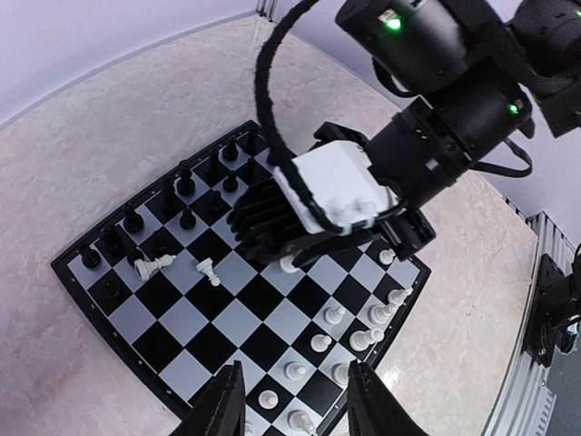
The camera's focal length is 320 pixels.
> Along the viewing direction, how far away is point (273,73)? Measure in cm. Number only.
47.3
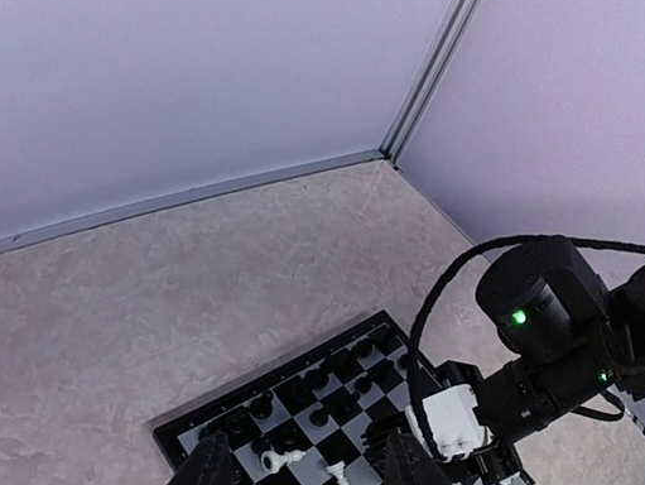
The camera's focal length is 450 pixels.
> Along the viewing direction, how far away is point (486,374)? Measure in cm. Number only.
50.3
